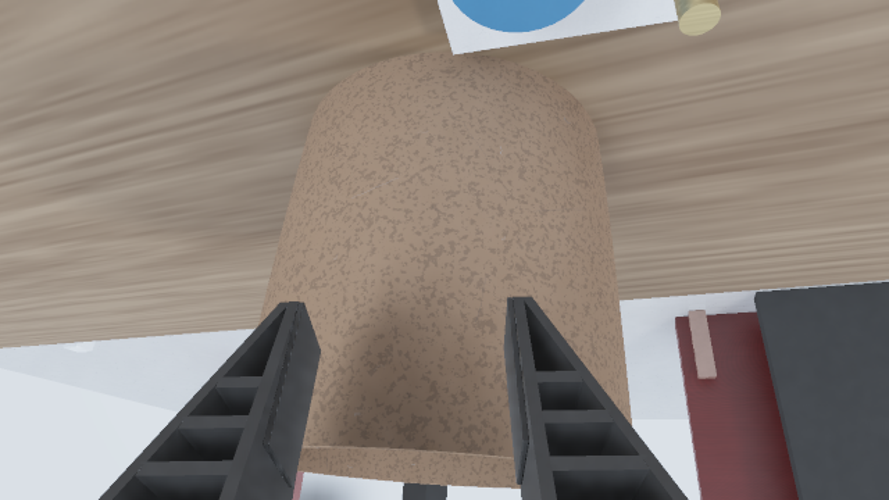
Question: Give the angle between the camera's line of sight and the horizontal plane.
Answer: approx. 27 deg

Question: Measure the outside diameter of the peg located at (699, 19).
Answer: approx. 0.007 m

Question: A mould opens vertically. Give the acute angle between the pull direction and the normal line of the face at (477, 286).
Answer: approx. 90 deg

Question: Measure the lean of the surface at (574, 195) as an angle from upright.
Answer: approx. 1 deg

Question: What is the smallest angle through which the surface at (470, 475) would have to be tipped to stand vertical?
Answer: approx. 0 deg

